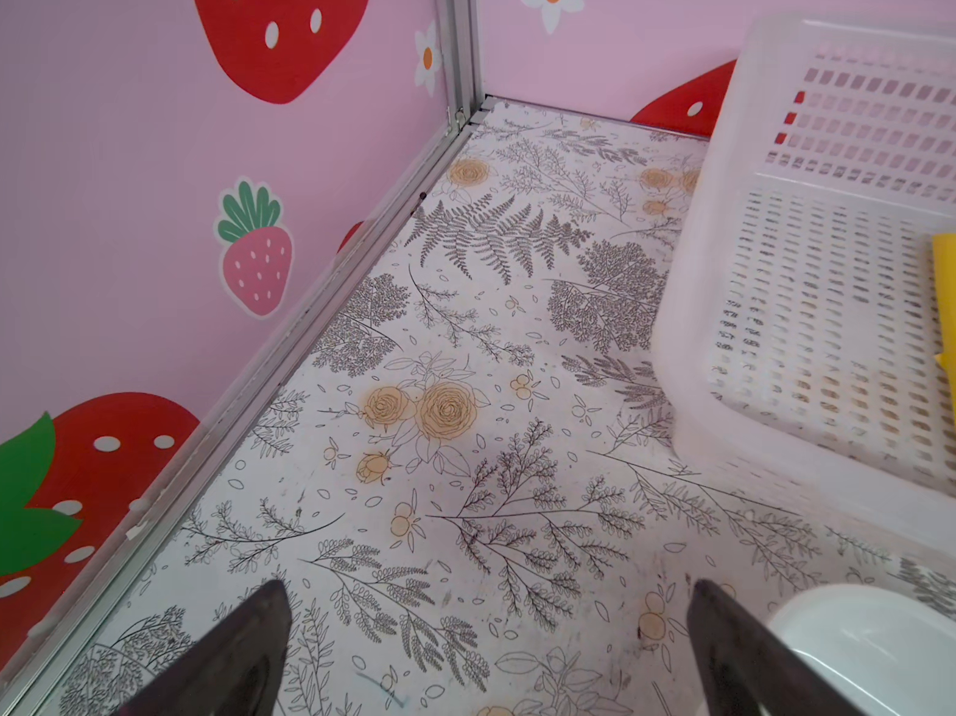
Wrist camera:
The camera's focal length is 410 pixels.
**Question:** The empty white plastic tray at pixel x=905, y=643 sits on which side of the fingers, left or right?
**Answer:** right

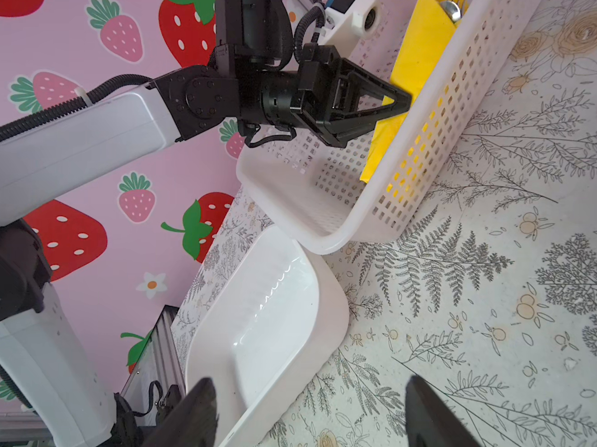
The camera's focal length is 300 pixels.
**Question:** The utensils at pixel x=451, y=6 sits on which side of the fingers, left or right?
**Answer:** right

